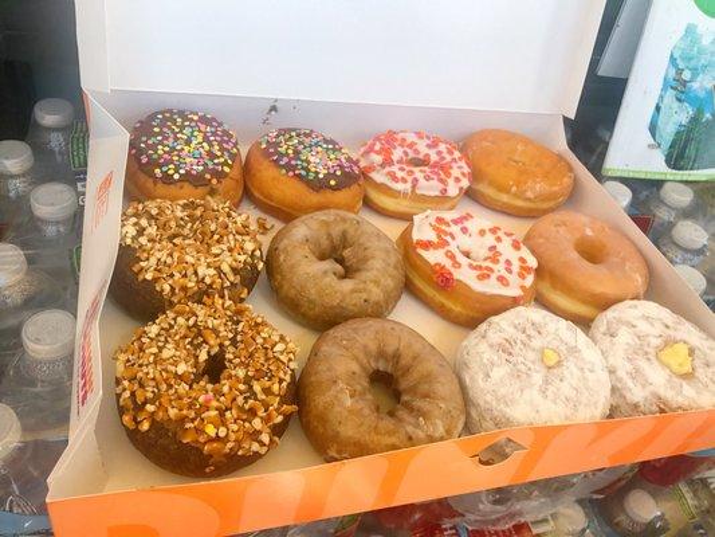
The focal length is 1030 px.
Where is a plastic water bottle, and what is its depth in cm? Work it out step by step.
Position in the image: (52, 136)
Edges: (50, 98), (55, 179)
Size in the image = √((55 − 50)² + (179 − 98)²) = 81 px
Actual size ≈ 5.6 cm
Depth = focal length × actual size / size in the image = 1030 × 5.6 / 81 = 71.2 cm
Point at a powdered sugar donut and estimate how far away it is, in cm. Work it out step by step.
Position in the image: (530, 372)
Edges: (455, 367), (608, 377)
Size in the image = √((608 − 455)² + (377 − 367)²) = 153 px
Actual size ≈ 8.7 cm
Depth = focal length × actual size / size in the image = 1030 × 8.7 / 153 = 58.6 cm
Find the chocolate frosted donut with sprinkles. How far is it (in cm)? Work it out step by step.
Position in the image: (302, 173)
Edges: (246, 165), (364, 185)
Size in the image = √((364 − 246)² + (185 − 165)²) = 120 px
Actual size ≈ 7.8 cm
Depth = focal length × actual size / size in the image = 1030 × 7.8 / 120 = 67.0 cm
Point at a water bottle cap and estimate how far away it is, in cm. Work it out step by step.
Position in the image: (50, 334)
Edges: (23, 347), (75, 322)
Size in the image = √((75 − 23)² + (347 − 322)²) = 58 px
Actual size ≈ 3.1 cm
Depth = focal length × actual size / size in the image = 1030 × 3.1 / 58 = 55.1 cm
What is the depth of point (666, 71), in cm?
67.3
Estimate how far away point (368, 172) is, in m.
0.699
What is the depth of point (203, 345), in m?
0.549
